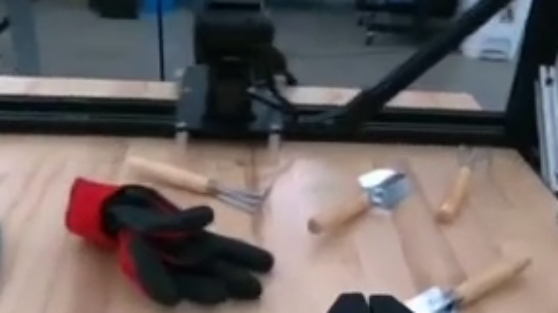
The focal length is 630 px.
Out of pixel x=506, y=214 and pixel x=139, y=191, closest to the camera is pixel x=139, y=191.
Relative to the camera, pixel x=529, y=119 sits at a depth of 762 millimetres.
The straight-line distance between pixel x=506, y=214 and pixel x=212, y=34 is 366 millimetres.
The real-world distance between pixel x=529, y=119 and pixel x=378, y=34 is approximately 3674 millimetres.
The vector from pixel x=139, y=191 to pixel x=479, y=308 has a length of 294 millimetres.
Of pixel x=378, y=34 and pixel x=479, y=308, the lower depth value goes to pixel x=479, y=308.
